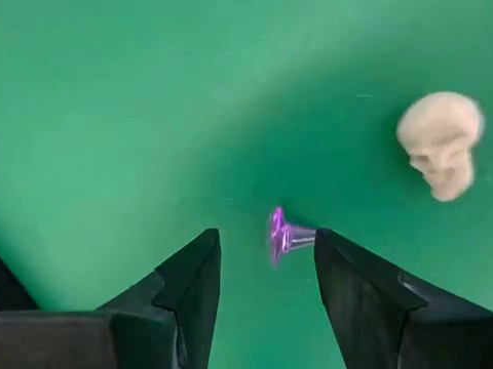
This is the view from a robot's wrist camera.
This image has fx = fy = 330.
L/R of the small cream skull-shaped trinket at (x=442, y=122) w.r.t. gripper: right
